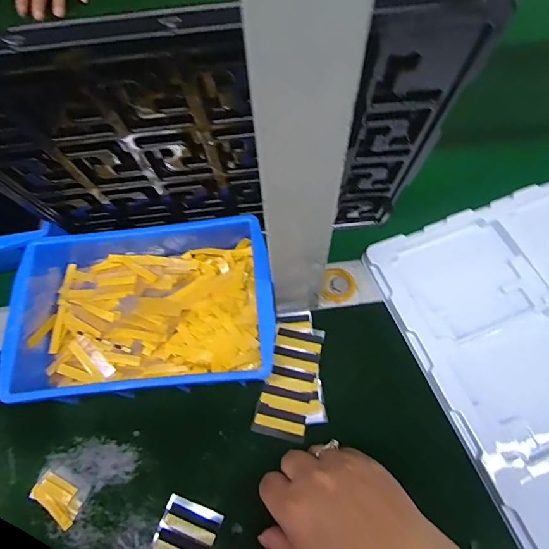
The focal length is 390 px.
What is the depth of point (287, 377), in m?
0.324
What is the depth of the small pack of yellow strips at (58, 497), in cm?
29.9
